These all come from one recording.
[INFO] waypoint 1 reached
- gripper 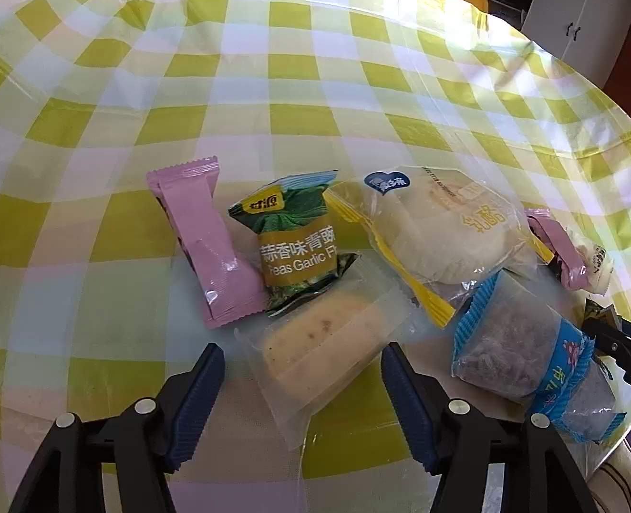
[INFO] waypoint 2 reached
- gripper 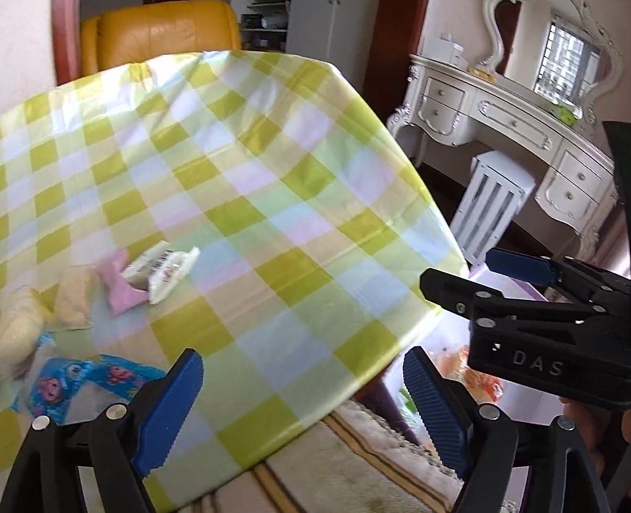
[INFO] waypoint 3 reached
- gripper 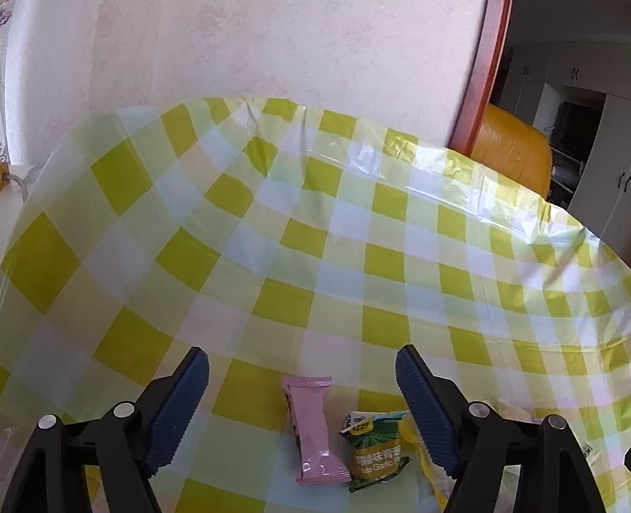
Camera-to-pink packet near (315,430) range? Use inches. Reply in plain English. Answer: Its depth is about 6.7 in.
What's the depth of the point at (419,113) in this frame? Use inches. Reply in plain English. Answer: Roughly 23.2 in from the viewpoint.
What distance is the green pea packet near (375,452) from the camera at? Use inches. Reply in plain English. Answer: 6.4 in.
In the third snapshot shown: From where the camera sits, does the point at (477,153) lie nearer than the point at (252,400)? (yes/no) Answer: no
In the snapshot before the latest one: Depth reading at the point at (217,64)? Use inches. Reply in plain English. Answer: I'd say 18.4 in.
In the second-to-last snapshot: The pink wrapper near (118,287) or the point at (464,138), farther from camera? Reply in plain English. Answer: It's the point at (464,138).
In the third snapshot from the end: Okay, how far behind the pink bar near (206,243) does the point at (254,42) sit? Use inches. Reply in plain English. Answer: by 6.3 in
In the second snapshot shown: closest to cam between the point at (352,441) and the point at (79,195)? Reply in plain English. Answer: The point at (352,441) is the nearer one.
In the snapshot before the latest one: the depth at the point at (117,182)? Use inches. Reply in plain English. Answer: The point at (117,182) sits about 13.8 in away.
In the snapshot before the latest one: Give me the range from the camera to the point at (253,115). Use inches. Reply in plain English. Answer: Depth: 16.4 in.
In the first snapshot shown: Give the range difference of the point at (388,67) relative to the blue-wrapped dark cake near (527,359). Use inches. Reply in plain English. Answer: The point at (388,67) is 8.2 in farther back.
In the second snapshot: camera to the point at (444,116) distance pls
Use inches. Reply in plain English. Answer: It's about 46.2 in away.
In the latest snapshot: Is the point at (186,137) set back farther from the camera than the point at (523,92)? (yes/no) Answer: no
